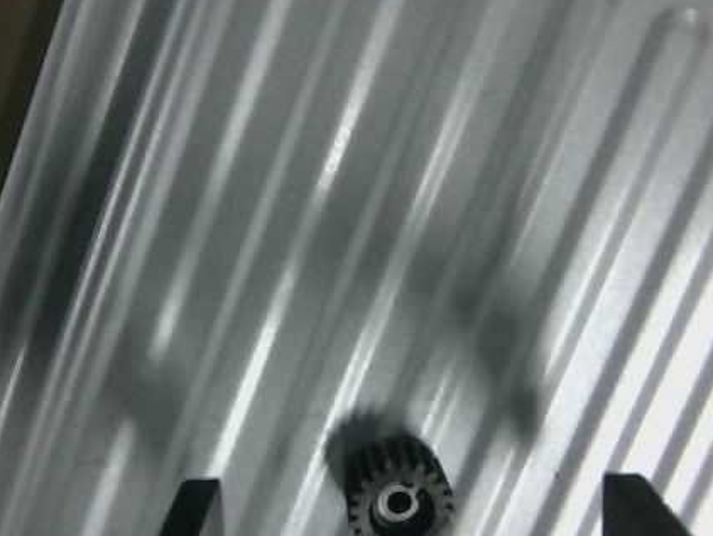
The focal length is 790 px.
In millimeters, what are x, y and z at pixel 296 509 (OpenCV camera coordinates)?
(-13, 51, 171)

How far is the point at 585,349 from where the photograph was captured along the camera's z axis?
0.168 m

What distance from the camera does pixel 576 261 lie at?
6.44 inches

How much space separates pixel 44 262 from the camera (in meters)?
0.157

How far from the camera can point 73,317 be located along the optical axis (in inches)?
6.27

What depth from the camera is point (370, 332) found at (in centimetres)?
16.4

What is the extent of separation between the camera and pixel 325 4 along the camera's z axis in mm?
150

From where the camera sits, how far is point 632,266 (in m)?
0.165

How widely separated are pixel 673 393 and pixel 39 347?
0.133 meters

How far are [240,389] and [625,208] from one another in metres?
0.088

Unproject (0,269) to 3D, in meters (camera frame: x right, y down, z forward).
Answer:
(-0.071, 0.000, 0.157)

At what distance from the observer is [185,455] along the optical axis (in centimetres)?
16.7

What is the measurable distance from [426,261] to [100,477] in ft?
0.268

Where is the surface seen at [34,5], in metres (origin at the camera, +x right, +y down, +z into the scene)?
(-0.061, -0.050, 0.147)

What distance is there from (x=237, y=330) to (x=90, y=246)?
0.034 m

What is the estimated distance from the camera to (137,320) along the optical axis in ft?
0.525

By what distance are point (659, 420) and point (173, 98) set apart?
0.122m

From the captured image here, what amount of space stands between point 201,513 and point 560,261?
85 mm
